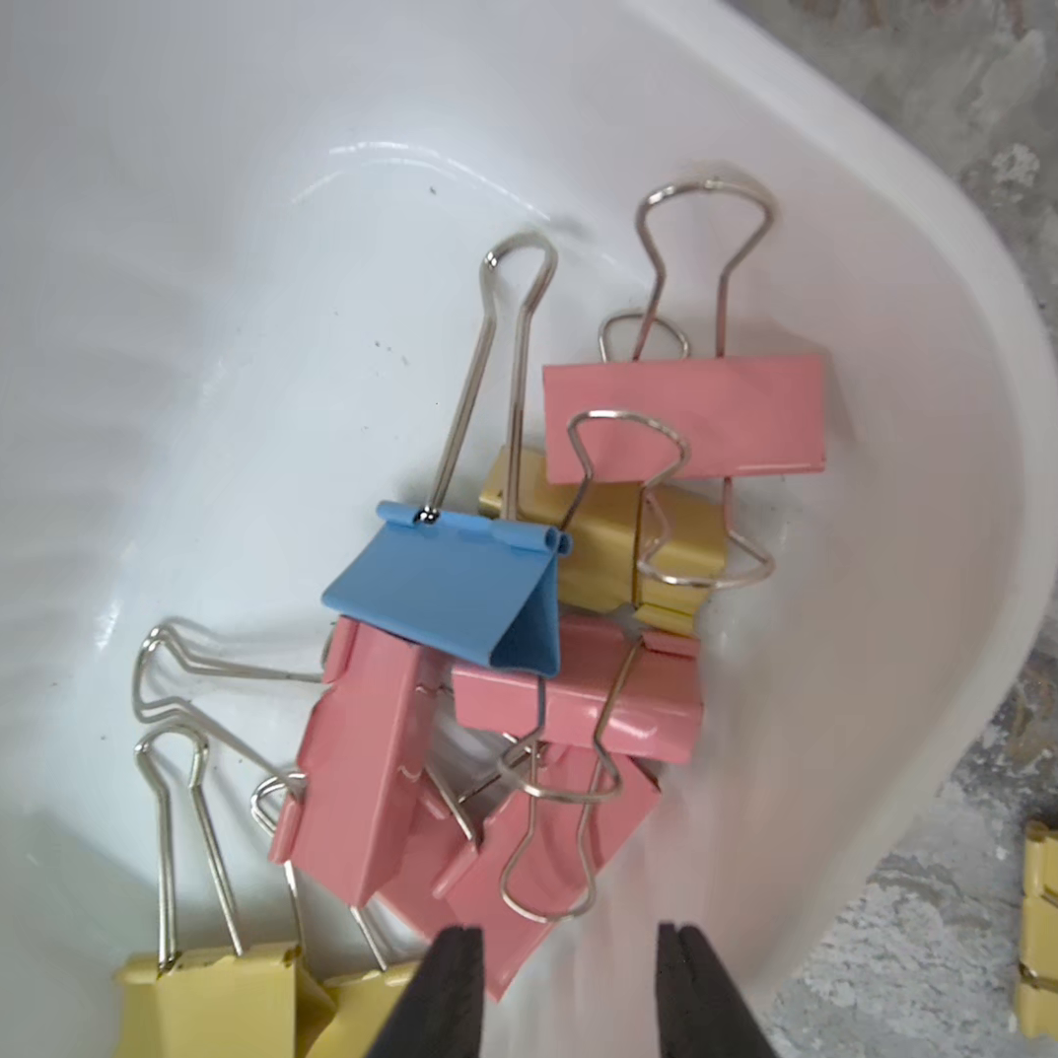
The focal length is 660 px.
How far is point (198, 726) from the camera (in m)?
0.17
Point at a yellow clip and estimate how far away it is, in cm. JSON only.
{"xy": [209, 1004], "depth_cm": 16.0}
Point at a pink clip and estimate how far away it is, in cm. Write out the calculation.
Position in the image: (340, 835)
Endpoints: (326, 888), (399, 638)
Size in pixels = sqrt((399 - 326)^2 + (888 - 638)^2) = 260 px
True size: about 5.5 cm
Distance = focal length * true size / size in pixels = 660 * 5.5 / 260 = 14.0 cm
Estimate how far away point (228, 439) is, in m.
0.15
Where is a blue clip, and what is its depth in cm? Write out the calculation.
Position in the image: (452, 581)
Endpoints: (348, 567), (557, 603)
Size in pixels = sqrt((557 - 348)^2 + (603 - 567)^2) = 212 px
True size: about 4.4 cm
Distance = focal length * true size / size in pixels = 660 * 4.4 / 212 = 13.7 cm
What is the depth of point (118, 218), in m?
0.11
